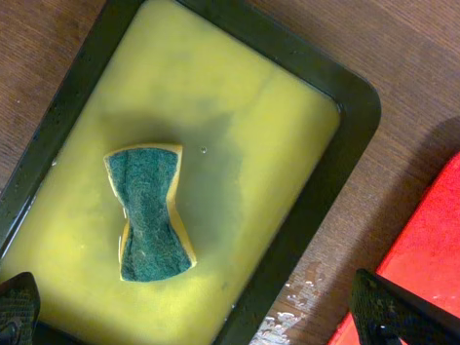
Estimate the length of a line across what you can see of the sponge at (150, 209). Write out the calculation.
Actual size ≈ 9.2 cm
Edges: (141, 145), (161, 280)
Size in pixels = √((161 − 141)² + (280 − 145)²) = 136 px
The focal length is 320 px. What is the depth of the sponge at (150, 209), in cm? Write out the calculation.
Distance from the camera = focal length × actual size ÷ size in pixels = 320 × 9.2 ÷ 136 = 21.6 cm
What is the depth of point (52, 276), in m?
0.24
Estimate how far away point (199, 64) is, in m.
0.23
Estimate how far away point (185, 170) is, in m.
0.24
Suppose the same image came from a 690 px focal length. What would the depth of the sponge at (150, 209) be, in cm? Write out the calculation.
Distance from the camera = focal length × actual size ÷ size in pixels = 690 × 9.2 ÷ 136 = 46.7 cm
